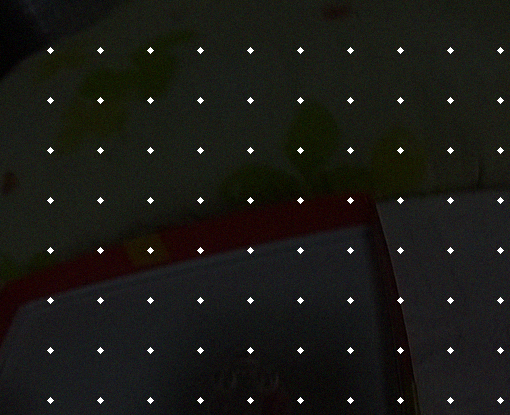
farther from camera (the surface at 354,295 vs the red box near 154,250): the red box near 154,250
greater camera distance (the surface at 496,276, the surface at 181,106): the surface at 181,106
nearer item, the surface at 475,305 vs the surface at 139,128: the surface at 475,305
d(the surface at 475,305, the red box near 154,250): 186 millimeters
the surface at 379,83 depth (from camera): 232 millimeters
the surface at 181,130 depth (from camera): 261 millimeters
